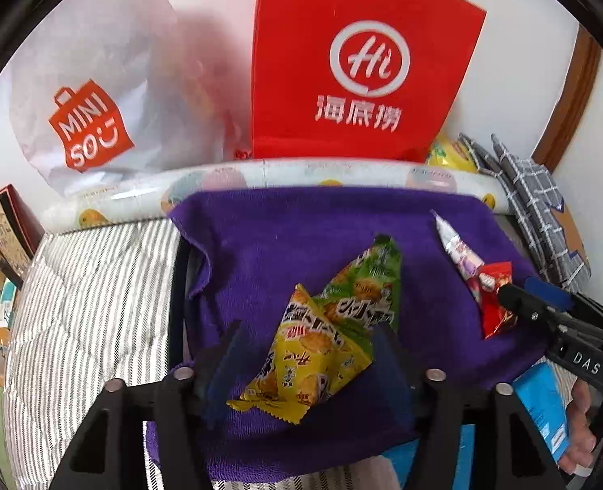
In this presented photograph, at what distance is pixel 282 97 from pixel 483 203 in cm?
27.3

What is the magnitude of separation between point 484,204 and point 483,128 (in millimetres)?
258

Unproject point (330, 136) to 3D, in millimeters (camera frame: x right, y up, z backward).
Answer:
(31, 121, -260)

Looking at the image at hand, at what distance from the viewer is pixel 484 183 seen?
0.286 m

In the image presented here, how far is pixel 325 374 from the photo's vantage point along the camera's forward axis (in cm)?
11.4

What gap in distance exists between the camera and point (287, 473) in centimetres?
8.7

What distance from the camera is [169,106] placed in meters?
0.179

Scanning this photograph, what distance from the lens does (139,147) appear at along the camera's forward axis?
187mm

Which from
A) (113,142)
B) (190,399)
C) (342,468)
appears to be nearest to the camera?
(190,399)

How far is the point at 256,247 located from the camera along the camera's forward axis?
21.1 centimetres

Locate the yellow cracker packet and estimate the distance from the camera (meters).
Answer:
(305, 362), 0.113 meters

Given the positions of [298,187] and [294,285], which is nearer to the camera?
[294,285]

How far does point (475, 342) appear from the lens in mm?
167

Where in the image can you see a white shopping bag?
(89, 106)

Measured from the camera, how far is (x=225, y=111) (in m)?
0.266

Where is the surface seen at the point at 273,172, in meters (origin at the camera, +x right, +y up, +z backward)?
(-0.025, 0.066, -0.221)

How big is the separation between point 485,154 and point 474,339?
0.343 meters

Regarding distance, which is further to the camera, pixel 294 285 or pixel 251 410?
pixel 294 285

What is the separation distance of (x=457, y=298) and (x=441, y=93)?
0.226 metres

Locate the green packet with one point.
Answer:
(366,285)
